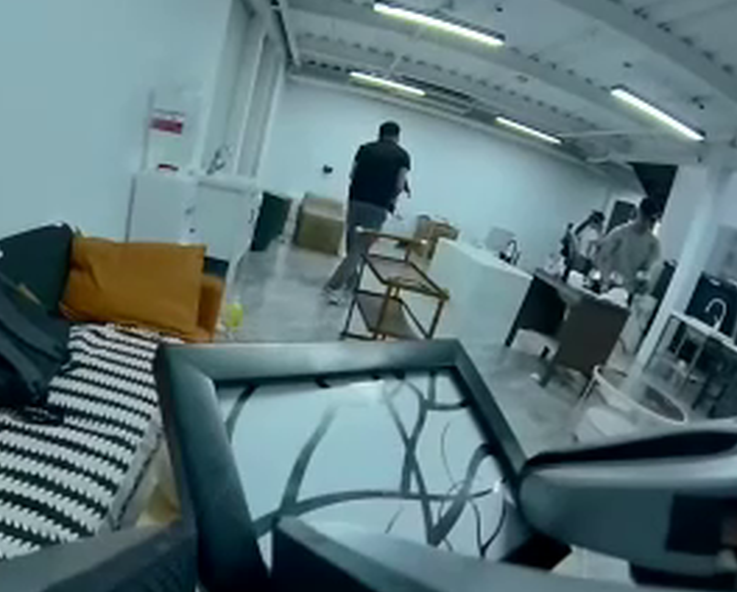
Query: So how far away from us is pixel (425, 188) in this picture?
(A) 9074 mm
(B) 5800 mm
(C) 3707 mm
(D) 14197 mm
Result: B
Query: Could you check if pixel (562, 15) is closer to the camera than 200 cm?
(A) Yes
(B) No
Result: B
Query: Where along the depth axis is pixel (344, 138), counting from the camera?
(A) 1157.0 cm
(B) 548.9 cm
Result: B
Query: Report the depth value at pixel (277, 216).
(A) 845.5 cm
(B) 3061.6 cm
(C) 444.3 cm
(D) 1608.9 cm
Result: C
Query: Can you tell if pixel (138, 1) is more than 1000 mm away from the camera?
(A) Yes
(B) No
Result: A
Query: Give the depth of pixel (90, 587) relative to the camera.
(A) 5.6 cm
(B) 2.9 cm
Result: A
